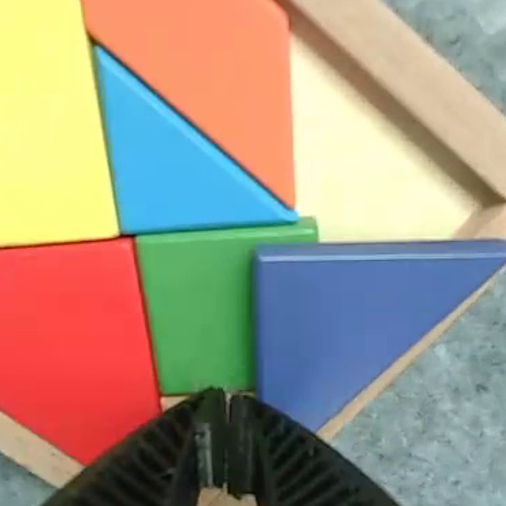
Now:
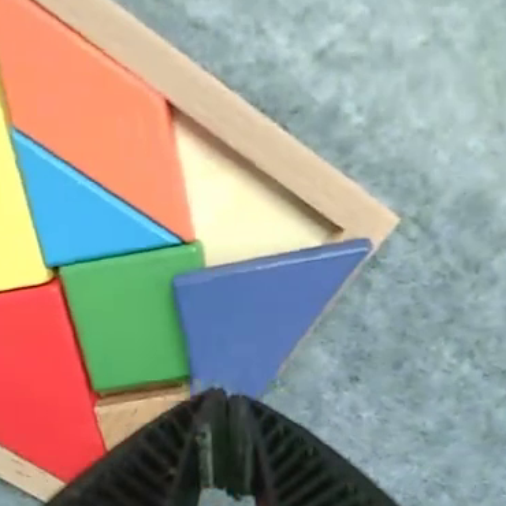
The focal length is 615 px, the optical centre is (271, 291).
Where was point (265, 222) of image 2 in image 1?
[399, 181]
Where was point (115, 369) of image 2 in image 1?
[188, 359]
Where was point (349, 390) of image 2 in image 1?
[472, 400]
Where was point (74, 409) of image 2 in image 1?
[136, 399]
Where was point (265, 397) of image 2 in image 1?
[365, 401]
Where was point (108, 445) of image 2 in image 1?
hidden
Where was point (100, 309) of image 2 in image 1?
[177, 276]
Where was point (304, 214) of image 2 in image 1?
[451, 177]
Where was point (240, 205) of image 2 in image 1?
[368, 156]
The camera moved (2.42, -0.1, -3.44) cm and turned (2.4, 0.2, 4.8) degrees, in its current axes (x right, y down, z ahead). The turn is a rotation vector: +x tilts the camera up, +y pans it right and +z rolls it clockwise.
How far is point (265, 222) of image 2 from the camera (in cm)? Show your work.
In image 1: (399, 181)
Lens distortion: small
With the camera's turn undone = (399, 181) rotated by (-2.4, -0.2, -4.8) degrees = (387, 197)
Parallax in x = 387 - 265 = 122 px
Pixels from centre = 387 - 271 = 116 px
Depth = (focal length · move right - pixels from centre · move ahead) / parallax = (615 · 2.42 - 116 · (-3.44)) / 122 = (1488.3 - (-399.04)) / 122 = 1887.34 / 122 = 15.5 cm
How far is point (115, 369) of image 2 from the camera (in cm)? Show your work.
In image 1: (188, 359)
Lens distortion: small
With the camera's turn undone = (188, 359) rotated by (-2.4, -0.2, -4.8) degrees = (192, 392)
Parallax in x = 192 - 115 = 77 px
Pixels from centre = 192 - 271 = -79 px
Depth = (focal length · move right - pixels from centre · move ahead) / parallax = (615 · 2.42 - (-79) · (-3.44)) / 77 = (1488.3 - 271.76) / 77 = 1216.54 / 77 = 15.8 cm
